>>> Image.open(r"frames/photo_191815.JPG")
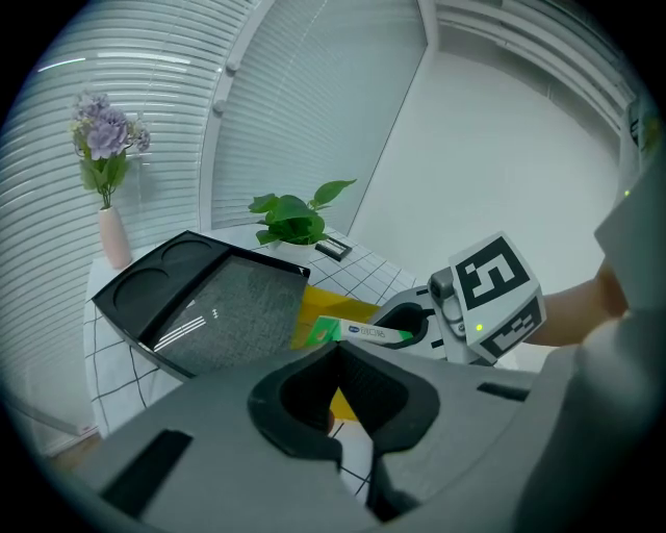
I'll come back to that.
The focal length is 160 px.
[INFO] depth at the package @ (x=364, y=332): 16 cm
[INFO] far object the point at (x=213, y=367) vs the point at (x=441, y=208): the point at (x=441, y=208)
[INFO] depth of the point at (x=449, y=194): 89 cm
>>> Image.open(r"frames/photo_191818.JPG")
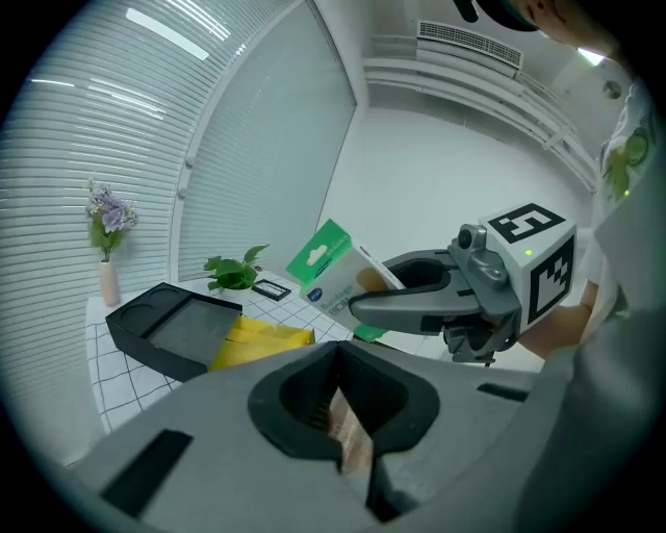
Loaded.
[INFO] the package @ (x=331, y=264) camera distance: 12 cm
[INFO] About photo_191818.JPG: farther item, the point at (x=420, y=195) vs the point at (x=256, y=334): the point at (x=420, y=195)
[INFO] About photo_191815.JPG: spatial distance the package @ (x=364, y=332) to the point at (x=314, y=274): 25 cm
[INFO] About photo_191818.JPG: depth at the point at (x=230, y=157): 50 cm
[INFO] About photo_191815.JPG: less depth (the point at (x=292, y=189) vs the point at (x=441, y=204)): the point at (x=292, y=189)
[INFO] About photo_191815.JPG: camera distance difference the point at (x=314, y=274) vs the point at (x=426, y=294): 22 cm
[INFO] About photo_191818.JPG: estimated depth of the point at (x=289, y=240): 112 cm
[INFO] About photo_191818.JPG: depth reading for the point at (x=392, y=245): 125 cm
